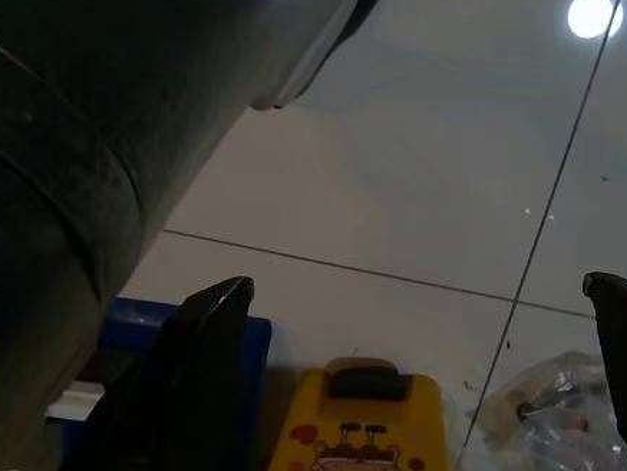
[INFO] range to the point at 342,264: 70.4 centimeters
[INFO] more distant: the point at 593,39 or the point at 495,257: the point at 495,257
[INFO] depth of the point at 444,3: 56.6 centimeters
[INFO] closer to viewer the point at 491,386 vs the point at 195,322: the point at 195,322
